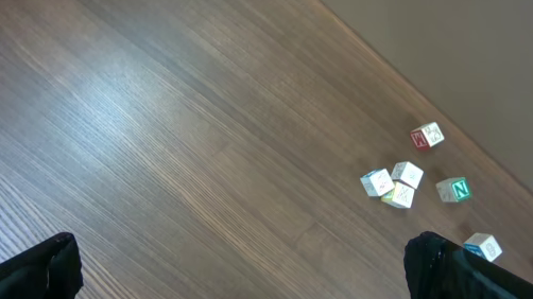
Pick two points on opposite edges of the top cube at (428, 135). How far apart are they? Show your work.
Physical span ≈ 4.2 cm
Edges: (414, 142), (440, 130)
Span in pixels = sqrt((440 - 414)^2 + (142 - 130)^2) = 29 px
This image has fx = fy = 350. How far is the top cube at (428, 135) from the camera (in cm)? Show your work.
Distance from the camera = focal length * physical span / span in pixels = 350 * 4.2 / 29 = 50.7 cm
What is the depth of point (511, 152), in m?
0.551
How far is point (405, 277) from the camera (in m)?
0.498
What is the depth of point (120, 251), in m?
0.429
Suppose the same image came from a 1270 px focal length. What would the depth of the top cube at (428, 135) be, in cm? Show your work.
Distance from the camera = focal length * physical span / span in pixels = 1270 * 4.2 / 29 = 183.9 cm
